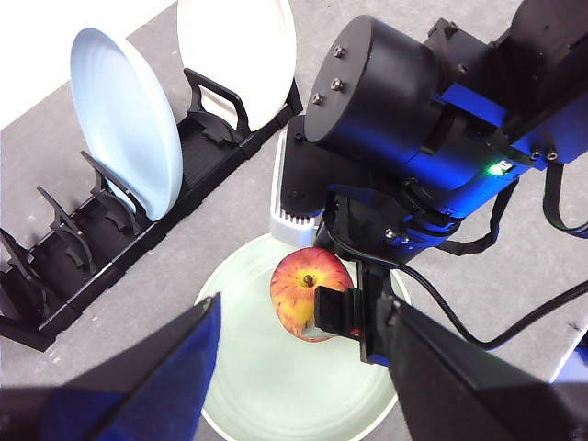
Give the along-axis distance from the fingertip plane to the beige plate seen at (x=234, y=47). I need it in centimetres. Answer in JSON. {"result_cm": 42.7}
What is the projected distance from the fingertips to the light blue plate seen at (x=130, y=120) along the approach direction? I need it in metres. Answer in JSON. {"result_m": 0.349}
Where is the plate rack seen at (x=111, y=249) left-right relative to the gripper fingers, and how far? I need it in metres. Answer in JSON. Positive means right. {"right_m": -0.211}
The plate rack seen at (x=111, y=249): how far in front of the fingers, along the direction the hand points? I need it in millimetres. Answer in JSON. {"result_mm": 312}
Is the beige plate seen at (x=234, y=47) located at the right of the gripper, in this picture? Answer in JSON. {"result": false}
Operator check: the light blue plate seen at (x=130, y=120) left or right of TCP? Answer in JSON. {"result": "left"}
